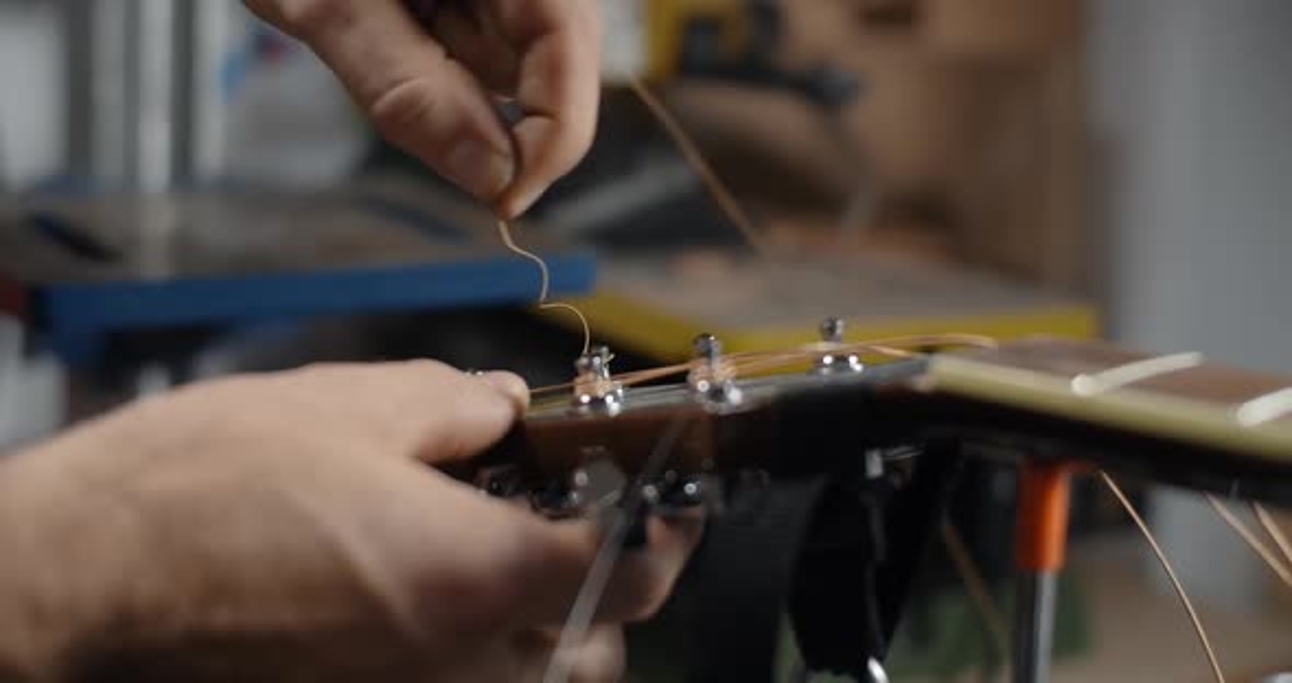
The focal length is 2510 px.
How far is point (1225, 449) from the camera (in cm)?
62.8
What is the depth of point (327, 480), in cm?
64.7
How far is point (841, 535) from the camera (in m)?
0.68
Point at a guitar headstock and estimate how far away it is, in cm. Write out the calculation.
Pixel: (699, 425)
Opposite edges: (476, 473), (923, 368)
Apparent span = √((923 - 476)² + (473 - 368)²) = 459 px
Actual span ≈ 13.0 cm
Depth = focal length · actual span / apparent span = 2510 · 13.0 / 459 = 71.1 cm
